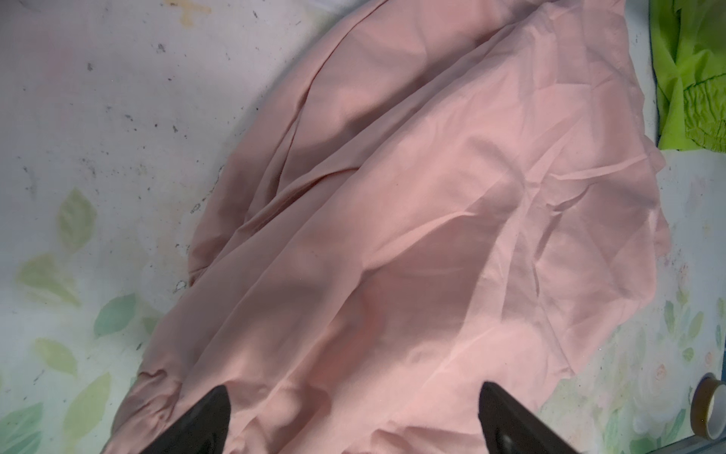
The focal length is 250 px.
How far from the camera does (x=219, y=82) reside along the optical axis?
16.0 cm

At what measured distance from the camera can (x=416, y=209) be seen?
166 millimetres

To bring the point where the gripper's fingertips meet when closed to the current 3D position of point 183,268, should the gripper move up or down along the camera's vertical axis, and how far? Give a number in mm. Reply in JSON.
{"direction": "up", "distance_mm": 38}

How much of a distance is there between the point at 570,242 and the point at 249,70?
0.299 meters

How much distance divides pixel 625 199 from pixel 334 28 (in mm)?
306

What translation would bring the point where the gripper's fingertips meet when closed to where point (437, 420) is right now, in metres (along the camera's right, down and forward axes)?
(0.056, 0.056, 0.074)

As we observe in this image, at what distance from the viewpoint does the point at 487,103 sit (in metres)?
0.179

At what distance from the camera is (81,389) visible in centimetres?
14.4

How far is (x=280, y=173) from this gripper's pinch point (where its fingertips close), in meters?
0.132

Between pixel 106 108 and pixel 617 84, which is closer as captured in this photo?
pixel 106 108

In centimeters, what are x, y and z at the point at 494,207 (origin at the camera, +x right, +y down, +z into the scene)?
(10.1, -2.6, 18.2)

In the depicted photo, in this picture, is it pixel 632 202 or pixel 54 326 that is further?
pixel 632 202

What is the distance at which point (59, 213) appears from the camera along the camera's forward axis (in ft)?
0.450

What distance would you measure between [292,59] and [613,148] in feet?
1.030

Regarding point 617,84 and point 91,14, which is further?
point 617,84

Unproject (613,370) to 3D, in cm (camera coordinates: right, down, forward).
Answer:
(35.0, 15.4, 34.0)

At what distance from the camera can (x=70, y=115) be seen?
13.7 cm

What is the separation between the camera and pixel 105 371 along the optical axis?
0.148m

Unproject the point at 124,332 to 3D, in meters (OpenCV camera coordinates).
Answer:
(-0.135, 0.047, 0.150)

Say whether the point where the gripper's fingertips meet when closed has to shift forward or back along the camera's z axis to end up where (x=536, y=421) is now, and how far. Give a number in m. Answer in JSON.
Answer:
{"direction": "back", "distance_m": 0.023}

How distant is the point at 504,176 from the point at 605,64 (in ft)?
0.625

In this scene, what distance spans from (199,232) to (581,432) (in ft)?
1.559

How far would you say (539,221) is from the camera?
0.233 m

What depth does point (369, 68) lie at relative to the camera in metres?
0.184

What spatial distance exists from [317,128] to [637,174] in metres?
0.319
